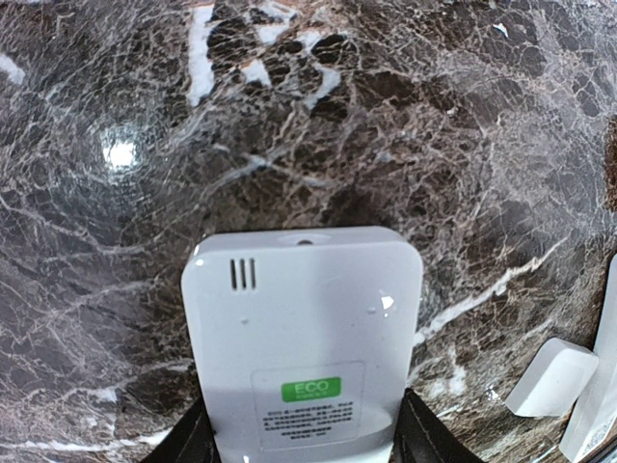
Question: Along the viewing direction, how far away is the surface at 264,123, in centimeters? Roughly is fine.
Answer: 8cm

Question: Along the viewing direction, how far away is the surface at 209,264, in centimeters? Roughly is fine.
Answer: 7cm

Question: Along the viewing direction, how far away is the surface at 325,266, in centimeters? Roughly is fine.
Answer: 7cm

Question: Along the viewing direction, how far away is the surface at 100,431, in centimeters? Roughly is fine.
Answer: 9cm

